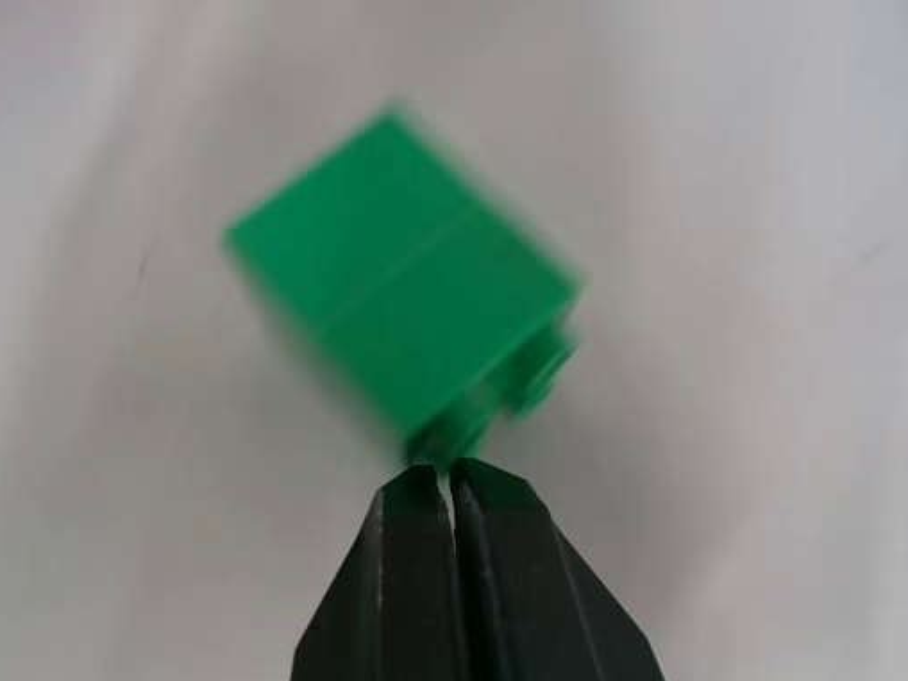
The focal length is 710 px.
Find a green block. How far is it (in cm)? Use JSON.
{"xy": [399, 288], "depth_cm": 9.3}
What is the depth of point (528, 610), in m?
0.065
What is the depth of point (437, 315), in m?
0.092
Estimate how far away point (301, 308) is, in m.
0.093
